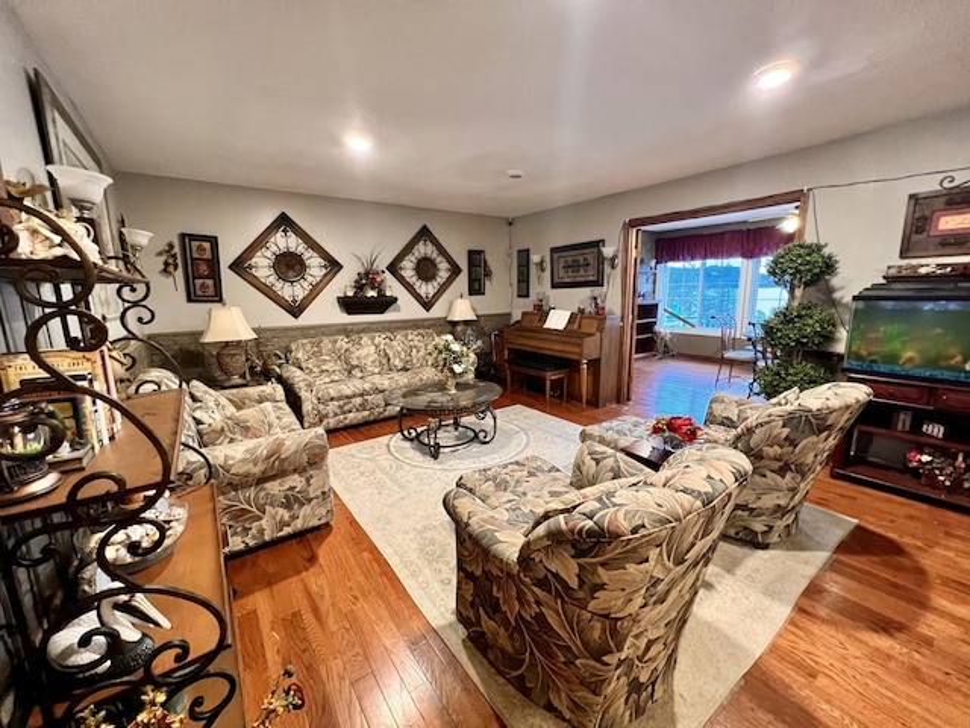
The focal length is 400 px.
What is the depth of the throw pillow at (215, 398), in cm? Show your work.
Edge pixels: (187, 384), (235, 412)
Real size ≈ 37.7 cm
Size in pixels = sqrt((235 - 187)^2 + (412 - 384)^2) = 56 px
Depth = focal length * real size / size in pixels = 400 * 37.7 / 56 = 269.3 cm
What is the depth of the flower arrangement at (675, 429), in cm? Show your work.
Edge pixels: (653, 420), (701, 432)
Real size ≈ 28.1 cm
Size in pixels = sqrt((701 - 653)^2 + (432 - 420)^2) = 49 px
Depth = focal length * real size / size in pixels = 400 * 28.1 / 49 = 229.4 cm
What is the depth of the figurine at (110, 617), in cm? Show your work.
Edge pixels: (58, 670), (154, 606)
Real size ≈ 25.8 cm
Size in pixels = sqrt((154 - 58)^2 + (670 - 606)^2) = 115 px
Depth = focal length * real size / size in pixels = 400 * 25.8 / 115 = 89.7 cm
